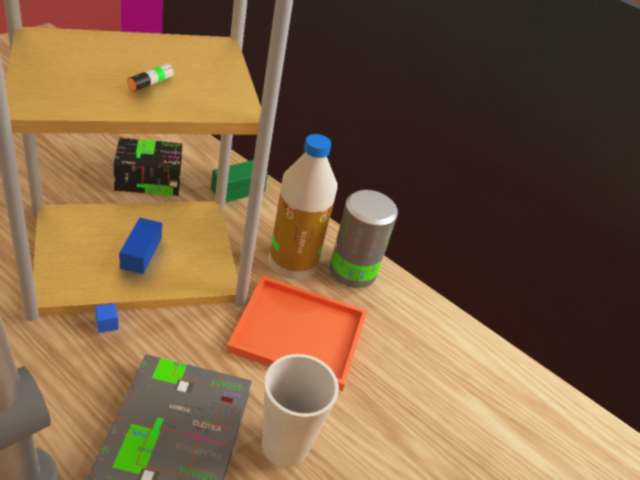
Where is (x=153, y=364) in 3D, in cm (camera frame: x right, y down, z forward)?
(-18.0, 13.4, 72.6)

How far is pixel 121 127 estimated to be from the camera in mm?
634

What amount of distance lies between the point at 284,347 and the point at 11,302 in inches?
12.66

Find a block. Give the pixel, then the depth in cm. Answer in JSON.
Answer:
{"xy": [107, 318], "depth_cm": 76.1}

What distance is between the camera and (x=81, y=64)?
69.2 centimetres

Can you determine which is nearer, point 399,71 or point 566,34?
point 566,34

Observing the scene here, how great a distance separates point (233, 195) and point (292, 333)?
10.17 inches

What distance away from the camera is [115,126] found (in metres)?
0.632

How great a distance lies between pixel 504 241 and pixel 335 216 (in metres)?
0.385

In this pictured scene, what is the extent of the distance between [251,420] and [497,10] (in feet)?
2.248

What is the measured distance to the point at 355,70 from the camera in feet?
3.982

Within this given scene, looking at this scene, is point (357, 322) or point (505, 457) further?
point (357, 322)

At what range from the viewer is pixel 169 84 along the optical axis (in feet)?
2.274

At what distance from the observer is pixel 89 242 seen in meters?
0.856

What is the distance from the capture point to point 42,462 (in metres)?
0.612

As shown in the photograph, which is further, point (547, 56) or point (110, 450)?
point (547, 56)

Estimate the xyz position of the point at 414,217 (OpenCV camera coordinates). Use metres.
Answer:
(0.178, -0.042, 1.270)

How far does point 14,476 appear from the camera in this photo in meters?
0.559

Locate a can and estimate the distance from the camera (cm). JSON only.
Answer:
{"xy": [362, 238], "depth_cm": 83.5}
